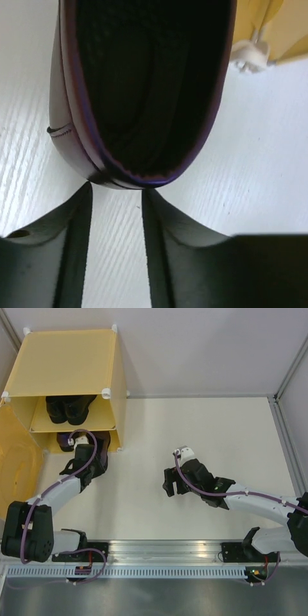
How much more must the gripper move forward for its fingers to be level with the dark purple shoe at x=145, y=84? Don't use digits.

five centimetres

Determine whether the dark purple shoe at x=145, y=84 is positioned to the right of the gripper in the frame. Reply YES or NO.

YES

